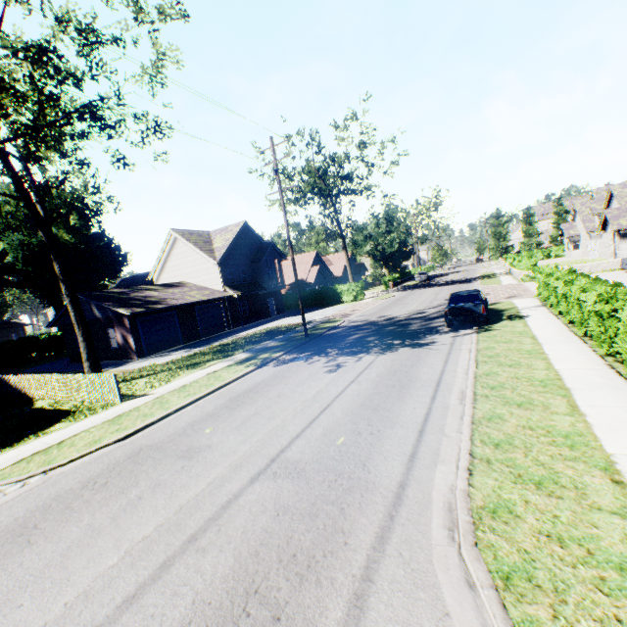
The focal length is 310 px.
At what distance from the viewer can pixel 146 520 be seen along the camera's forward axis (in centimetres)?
537

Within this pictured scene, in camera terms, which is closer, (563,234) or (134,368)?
(134,368)

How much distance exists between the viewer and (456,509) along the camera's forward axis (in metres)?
4.47

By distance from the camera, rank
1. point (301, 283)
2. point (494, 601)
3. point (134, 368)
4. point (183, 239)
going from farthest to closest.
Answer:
point (301, 283)
point (183, 239)
point (134, 368)
point (494, 601)

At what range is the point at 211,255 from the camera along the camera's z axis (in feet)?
103

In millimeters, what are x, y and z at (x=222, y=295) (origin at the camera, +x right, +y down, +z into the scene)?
(-8658, -1732, 29953)

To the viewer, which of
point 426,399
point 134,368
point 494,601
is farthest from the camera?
point 134,368

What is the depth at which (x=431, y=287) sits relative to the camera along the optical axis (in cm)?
3938

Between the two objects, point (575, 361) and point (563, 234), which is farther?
point (563, 234)

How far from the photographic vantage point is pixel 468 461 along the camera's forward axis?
17.3 ft

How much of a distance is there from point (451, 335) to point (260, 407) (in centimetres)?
934

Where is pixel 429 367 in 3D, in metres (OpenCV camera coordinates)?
(3.89, 1.82, 10.52)

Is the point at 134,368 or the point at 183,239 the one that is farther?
the point at 183,239

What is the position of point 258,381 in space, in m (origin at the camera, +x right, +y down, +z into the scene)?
(-2.19, 2.69, 12.39)

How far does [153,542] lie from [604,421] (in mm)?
8011

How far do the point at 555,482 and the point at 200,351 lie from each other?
797 inches

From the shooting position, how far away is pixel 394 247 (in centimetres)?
5512

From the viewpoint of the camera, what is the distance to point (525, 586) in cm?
322

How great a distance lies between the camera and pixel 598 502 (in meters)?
4.06

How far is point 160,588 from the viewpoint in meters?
4.02

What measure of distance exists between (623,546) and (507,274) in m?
40.1

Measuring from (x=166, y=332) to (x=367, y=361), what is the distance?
1933 centimetres

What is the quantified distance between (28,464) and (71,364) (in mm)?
22725
